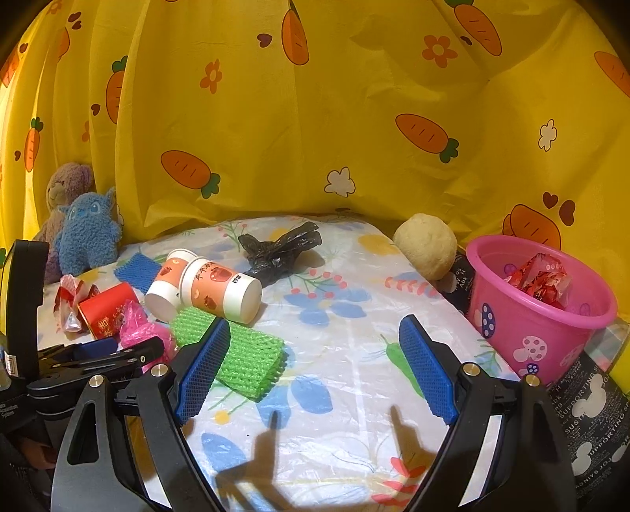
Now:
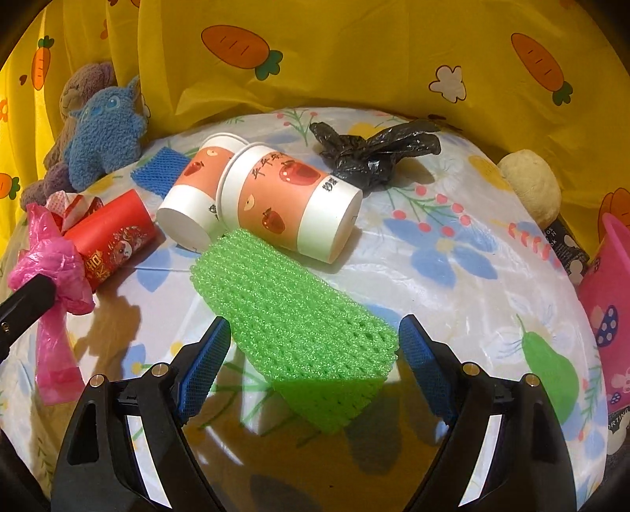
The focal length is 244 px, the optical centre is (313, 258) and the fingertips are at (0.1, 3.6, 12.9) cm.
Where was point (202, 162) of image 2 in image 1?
[170, 267]
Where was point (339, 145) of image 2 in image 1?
[257, 250]
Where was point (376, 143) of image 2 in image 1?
[276, 246]
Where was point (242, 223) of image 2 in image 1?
[194, 305]
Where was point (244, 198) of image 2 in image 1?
[194, 291]
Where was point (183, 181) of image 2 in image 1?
[160, 278]
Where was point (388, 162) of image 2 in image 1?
[287, 257]
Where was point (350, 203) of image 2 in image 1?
[247, 289]
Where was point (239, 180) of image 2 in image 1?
[190, 281]
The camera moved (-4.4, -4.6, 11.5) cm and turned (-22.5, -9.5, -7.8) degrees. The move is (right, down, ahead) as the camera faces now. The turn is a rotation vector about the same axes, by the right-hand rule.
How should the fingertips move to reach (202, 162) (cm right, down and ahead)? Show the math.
Match in image 1: (170, 267)
Lens distortion: too large to triangulate
Depth by eye ~ 15.9 cm
Right of the camera ~ -8.3 cm
Down from the camera ~ -7.2 cm
From the fingertips = (right, down, depth) - fingertips = (-8.3, -7.2, 15.9) - (0.1, 3.6, 12.9) = (-8.4, -10.8, 3.0) cm
Would the fingertips close on that exact spot? no
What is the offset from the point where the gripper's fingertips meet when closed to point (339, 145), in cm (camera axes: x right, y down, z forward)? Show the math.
Match in image 1: (257, 250)
Lens distortion: too large to triangulate
Depth by eye ~ 24.0 cm
Right of the camera ~ 2.8 cm
Down from the camera ~ -12.1 cm
From the fingertips = (right, down, depth) - fingertips = (2.8, -12.1, 24.0) - (0.1, 3.6, 12.9) = (2.7, -15.7, 11.1) cm
Would the fingertips close on that exact spot? no
